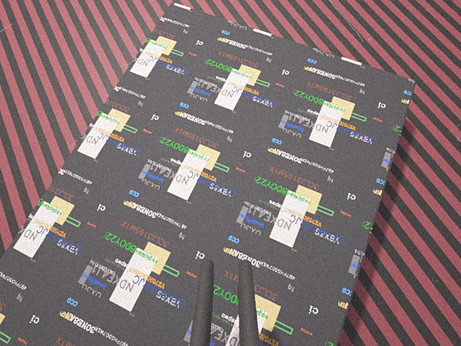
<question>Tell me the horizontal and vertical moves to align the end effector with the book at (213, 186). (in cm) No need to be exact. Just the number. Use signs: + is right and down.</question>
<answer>-1, -1</answer>
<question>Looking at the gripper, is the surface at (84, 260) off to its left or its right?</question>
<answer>left</answer>
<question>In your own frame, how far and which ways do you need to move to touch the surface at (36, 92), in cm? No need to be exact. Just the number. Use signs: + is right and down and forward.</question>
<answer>-13, -5, 13</answer>
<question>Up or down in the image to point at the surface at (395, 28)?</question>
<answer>up</answer>
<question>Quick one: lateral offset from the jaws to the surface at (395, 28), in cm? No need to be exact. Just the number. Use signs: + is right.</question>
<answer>12</answer>
